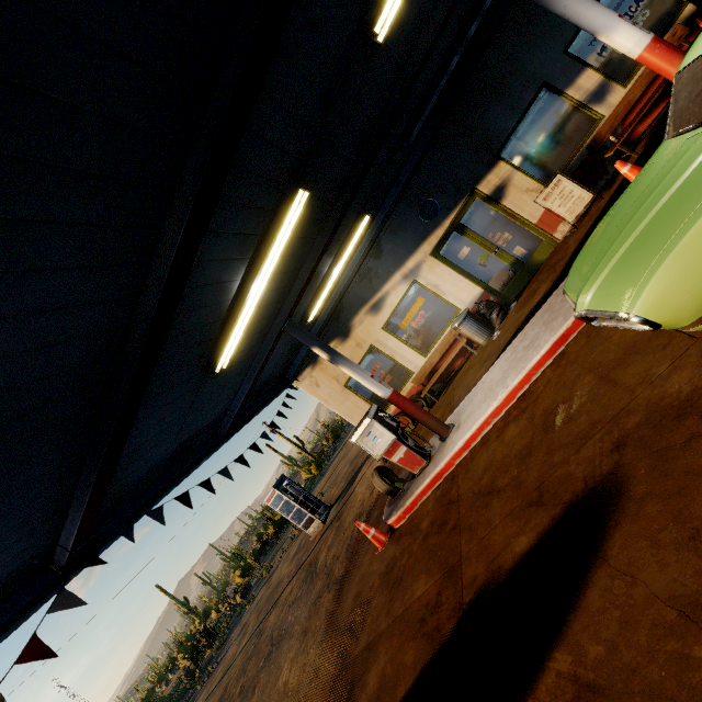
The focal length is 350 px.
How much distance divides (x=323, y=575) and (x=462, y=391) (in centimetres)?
650

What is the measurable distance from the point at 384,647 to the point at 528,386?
4.19 metres

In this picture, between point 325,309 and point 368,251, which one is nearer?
point 368,251

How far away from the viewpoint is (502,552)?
3.69 metres

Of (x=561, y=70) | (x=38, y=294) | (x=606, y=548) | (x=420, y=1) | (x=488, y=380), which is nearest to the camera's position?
(x=38, y=294)

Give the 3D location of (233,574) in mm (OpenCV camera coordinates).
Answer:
(-24041, 45509, 71562)

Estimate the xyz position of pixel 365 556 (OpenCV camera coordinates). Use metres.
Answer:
(0.32, 4.46, 7.61)

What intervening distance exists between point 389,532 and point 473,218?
7.79 metres

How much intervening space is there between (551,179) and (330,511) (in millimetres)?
14294

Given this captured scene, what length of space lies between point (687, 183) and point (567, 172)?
22.1 ft

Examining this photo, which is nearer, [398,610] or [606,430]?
[606,430]

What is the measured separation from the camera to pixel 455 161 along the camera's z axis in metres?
8.80

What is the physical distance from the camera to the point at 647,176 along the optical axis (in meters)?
3.54

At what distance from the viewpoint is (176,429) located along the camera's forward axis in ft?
19.0

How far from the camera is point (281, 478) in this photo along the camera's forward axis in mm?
15594

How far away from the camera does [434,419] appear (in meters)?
6.92

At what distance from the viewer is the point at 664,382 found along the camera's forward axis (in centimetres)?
312

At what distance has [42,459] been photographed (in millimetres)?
3277

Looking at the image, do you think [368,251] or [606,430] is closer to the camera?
[606,430]

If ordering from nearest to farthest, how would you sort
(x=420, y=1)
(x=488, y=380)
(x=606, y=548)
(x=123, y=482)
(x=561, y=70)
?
(x=606, y=548), (x=420, y=1), (x=123, y=482), (x=488, y=380), (x=561, y=70)

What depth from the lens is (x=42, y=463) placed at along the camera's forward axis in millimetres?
3316

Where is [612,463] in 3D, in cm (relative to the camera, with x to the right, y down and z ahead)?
(231, 99, 310)

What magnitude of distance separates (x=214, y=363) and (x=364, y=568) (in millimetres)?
5242
